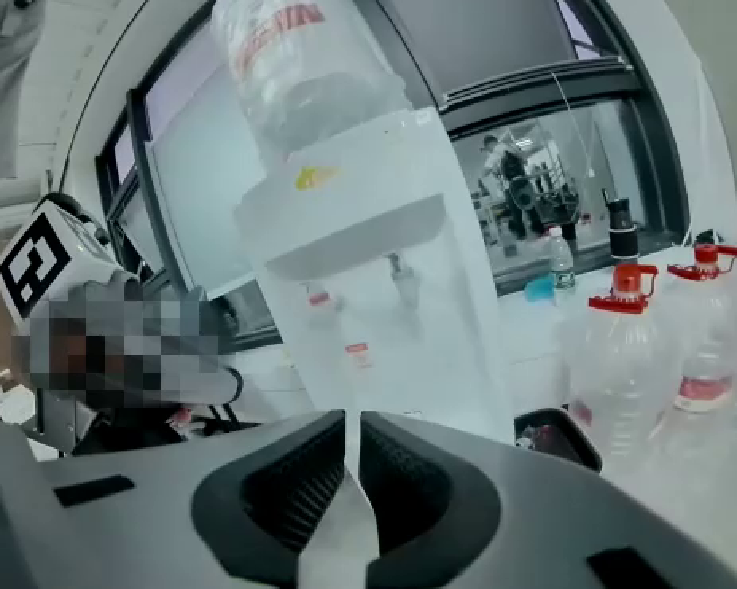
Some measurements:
Query: Estimate how far from the lens the spot at column 295, row 107 is.
A: 25.1 inches
B: 11.5 inches
Result: B
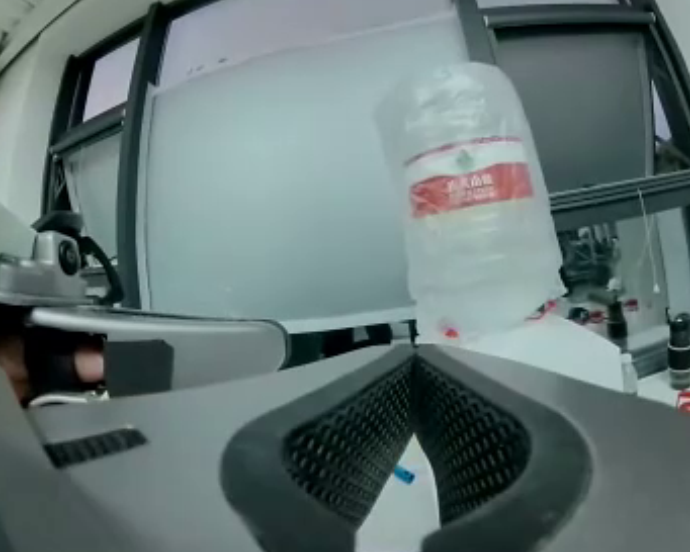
Query: Estimate how far from the lens the spot at column 658, row 160 is.
A: 32.2 inches
B: 56.1 inches
C: 97.6 inches
Result: A
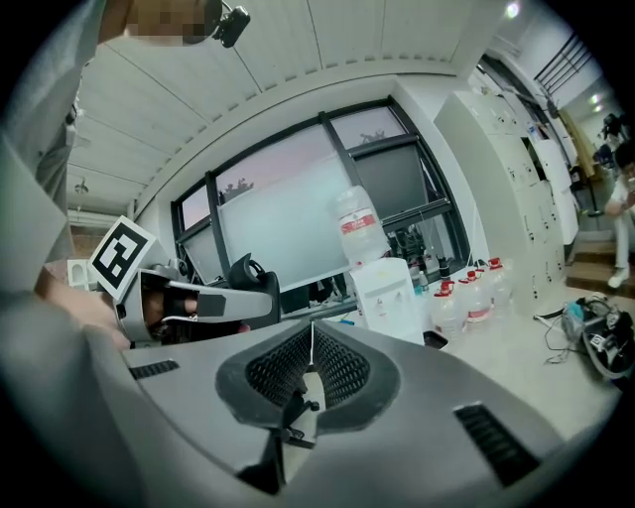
Query: Estimate how far from the lens the spot at column 448, row 297 is.
A: 8.3 inches
B: 16.0 inches
C: 31.1 inches
D: 4.3 inches
Result: C
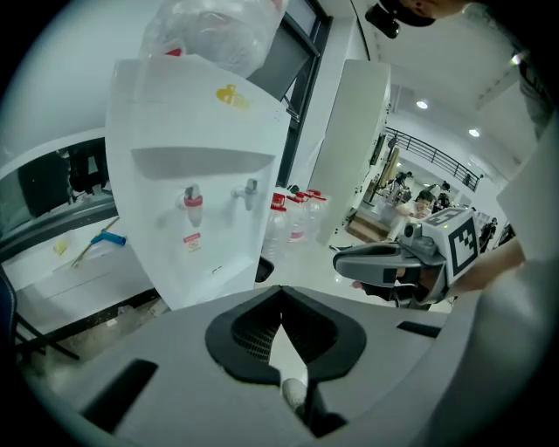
Query: Estimate how far from the lens the spot at column 251, row 260 is.
A: 33.8 inches
B: 16.3 inches
Result: B
